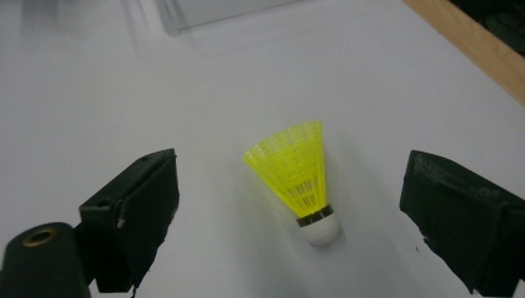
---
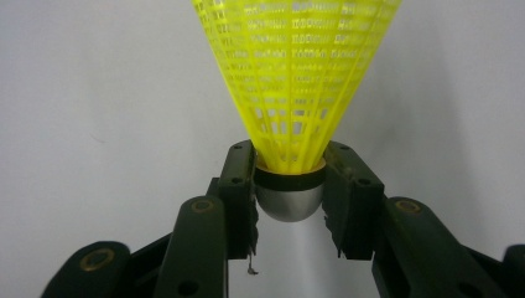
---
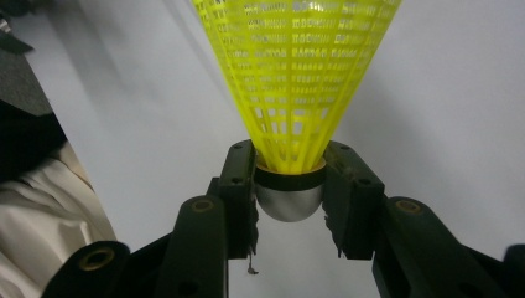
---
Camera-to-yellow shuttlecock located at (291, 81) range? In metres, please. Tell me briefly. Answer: Somewhere near 0.071 m.
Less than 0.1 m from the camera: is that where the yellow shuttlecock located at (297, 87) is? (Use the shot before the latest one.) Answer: yes
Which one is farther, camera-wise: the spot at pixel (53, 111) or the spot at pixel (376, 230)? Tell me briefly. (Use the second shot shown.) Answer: Probably the spot at pixel (53, 111).
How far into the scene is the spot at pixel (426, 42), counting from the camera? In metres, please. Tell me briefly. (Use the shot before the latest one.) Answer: 0.153 m, roughly.
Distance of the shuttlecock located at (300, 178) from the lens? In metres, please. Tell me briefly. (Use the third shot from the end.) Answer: Its depth is about 0.179 m.
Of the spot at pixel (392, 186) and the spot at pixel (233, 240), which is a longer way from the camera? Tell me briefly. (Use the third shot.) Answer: The more distant is the spot at pixel (392, 186).
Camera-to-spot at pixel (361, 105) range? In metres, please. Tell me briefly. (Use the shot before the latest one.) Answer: Its depth is about 0.157 m.
